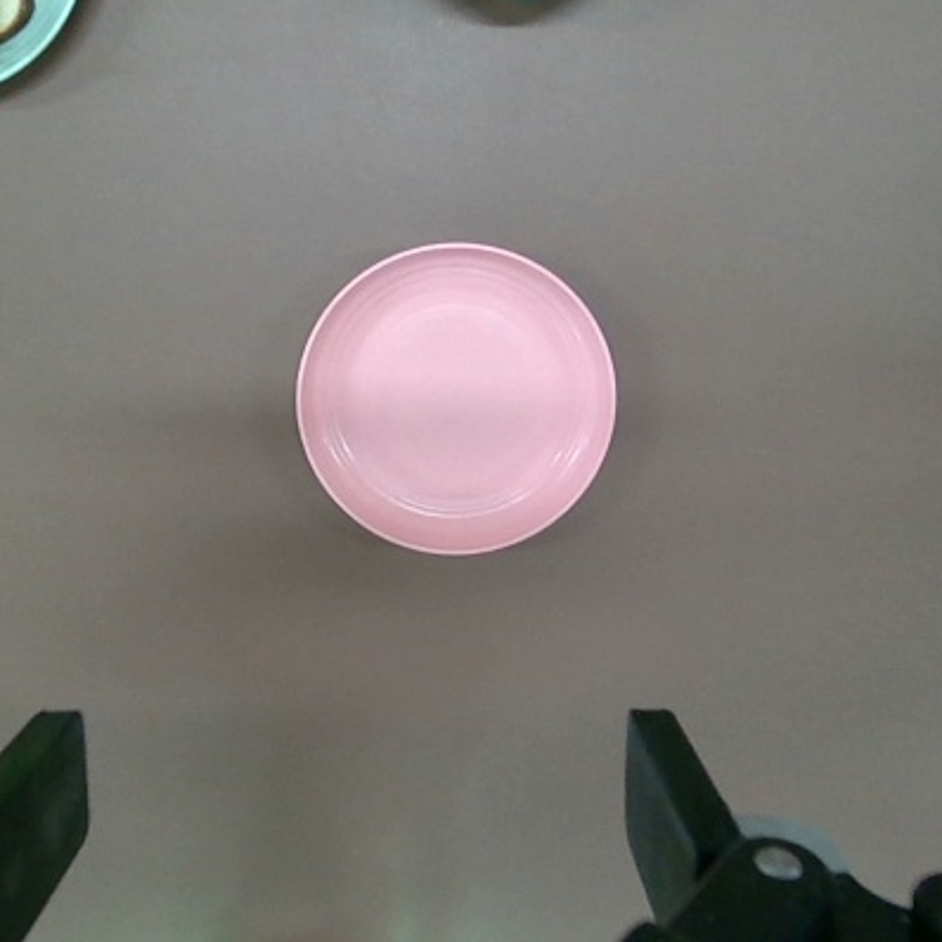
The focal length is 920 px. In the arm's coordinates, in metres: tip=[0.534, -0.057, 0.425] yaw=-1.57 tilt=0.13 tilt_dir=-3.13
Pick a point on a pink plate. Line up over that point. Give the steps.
Pink plate: at (453, 372)
Going straight down, the gripper lands at: (398, 334)
Offset right in the image ≈ 0.034 m
Offset up in the image ≈ -0.026 m
Image right, in the arm's axes = (cos(yaw), sin(yaw)) = (cos(-1.57), sin(-1.57)) = (0.001, -1.000)
Image up, in the arm's axes = (-sin(yaw), cos(yaw)) = (1.000, 0.001)
Move = offset right * image right + offset up * image up = 0.034 * (0.001, -1.000) + (-0.026) * (1.000, 0.001) = (-0.026, -0.034) m
Target = tip + move = (0.534, -0.057) + (-0.026, -0.034) = (0.508, -0.091) m
Distance to move = sqrt((-0.026)^2 + (-0.034)^2) = 0.043 m
Lined up before the move (within 0.02 m)? 0.043 >= 0.02, so no
